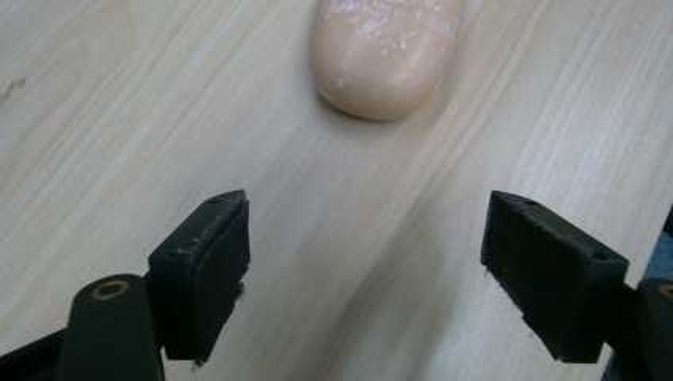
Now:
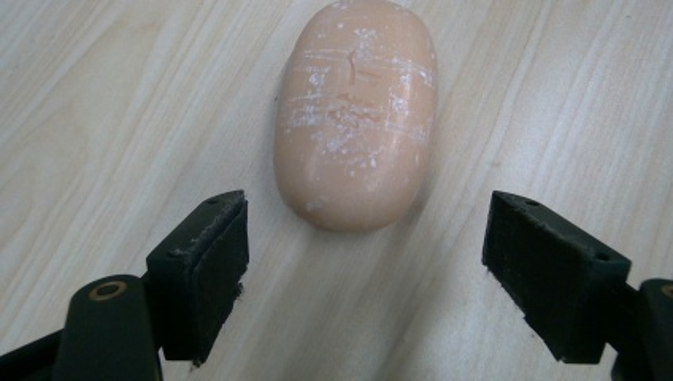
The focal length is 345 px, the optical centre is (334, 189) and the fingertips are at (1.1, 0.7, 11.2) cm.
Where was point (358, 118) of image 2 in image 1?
[393, 7]
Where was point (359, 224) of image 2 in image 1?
[385, 103]
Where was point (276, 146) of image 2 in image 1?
[314, 33]
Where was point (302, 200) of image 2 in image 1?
[334, 76]
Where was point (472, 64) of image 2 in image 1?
out of view
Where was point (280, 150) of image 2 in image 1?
[318, 34]
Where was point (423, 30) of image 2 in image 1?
out of view
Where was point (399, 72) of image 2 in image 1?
out of view
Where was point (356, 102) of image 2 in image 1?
out of view
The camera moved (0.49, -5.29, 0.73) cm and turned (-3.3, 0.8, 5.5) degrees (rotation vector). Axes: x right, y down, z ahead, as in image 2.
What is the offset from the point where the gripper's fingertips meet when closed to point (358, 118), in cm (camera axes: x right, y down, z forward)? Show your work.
Match in image 1: (393, 7)
Lens distortion: small
Corrected for the turn = (393, 7) rotated by (3.3, -0.8, -5.5) degrees = (371, -24)
Parallax in y = -24 - 118 = -142 px
Pixels from centre = -24 - 189 = -213 px
Depth = (focal length * move down - pixels from centre * move ahead) / parallax = (345 * (-5.29) - (-213) * 0.73) / (-142) = (-1825.05 - (-155.49)) / (-142) = -1669.56 / (-142) = 11.8 cm
Right of the camera = (x - centre x) * depth / focal length = (358 - 334) * 11.8 / 345 = 0.8 cm
Down from the camera = (y - centre y) * depth / focal length = (118 - 189) * 11.8 / 345 = -2.4 cm
Offset = (right, down, depth) - fingertips = (0.8, -2.4, 11.8) - (1.1, 0.7, 11.2) = (-0.3, -3.1, 0.6) cm
Between the fingers? no
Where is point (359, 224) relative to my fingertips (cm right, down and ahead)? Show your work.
Match in image 1: (385, 103)
Lens distortion: small
Corrected for the turn = (385, 103) rotated by (3.3, -0.8, -5.5) degrees = (371, 77)
Parallax in y = 77 - 224 = -147 px
Pixels from centre = 77 - 189 = -112 px
Depth = (focal length * move down - pixels from centre * move ahead) / parallax = (345 * (-5.29) - (-112) * 0.73) / (-147) = (-1825.05 - (-81.76)) / (-147) = -1743.29 / (-147) = 11.9 cm
Right of the camera = (x - centre x) * depth / focal length = (359 - 334) * 11.9 / 345 = 0.9 cm
Down from the camera = (y - centre y) * depth / focal length = (224 - 189) * 11.9 / 345 = 1.2 cm
Offset = (right, down, depth) - fingertips = (0.9, 1.2, 11.9) - (1.1, 0.7, 11.2) = (-0.2, 0.5, 0.7) cm
Between the fingers? yes
